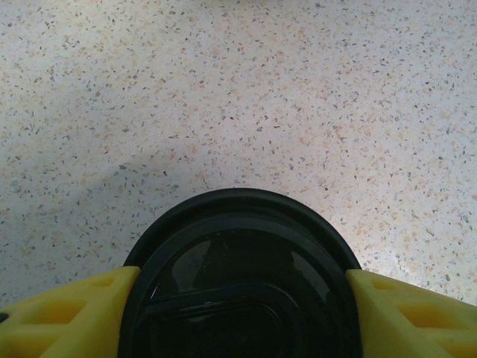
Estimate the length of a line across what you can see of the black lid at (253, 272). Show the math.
True size ≈ 5.9 cm
Endpoints: (140, 272), (344, 272)
Size in pixels = 344 − 140 = 204 px
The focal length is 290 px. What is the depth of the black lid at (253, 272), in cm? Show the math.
Distance from the camera = focal length × true size ÷ size in pixels = 290 × 5.9 ÷ 204 = 8.4 cm
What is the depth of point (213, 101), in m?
0.21
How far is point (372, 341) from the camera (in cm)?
7.5
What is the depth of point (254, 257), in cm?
8.4
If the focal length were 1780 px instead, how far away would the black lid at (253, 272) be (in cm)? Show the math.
Distance from the camera = focal length × true size ÷ size in pixels = 1780 × 5.9 ÷ 204 = 51.5 cm
